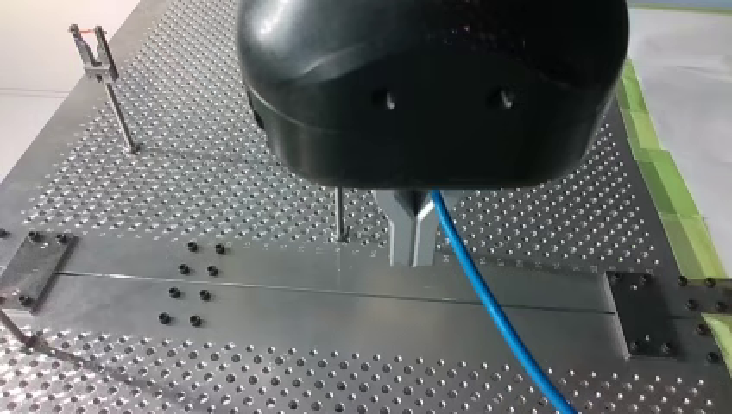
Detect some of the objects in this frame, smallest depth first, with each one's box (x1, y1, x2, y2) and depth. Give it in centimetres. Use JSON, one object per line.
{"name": "metal post", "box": [335, 186, 345, 242], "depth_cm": 55.4}
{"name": "metal post", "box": [104, 83, 138, 154], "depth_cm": 67.3}

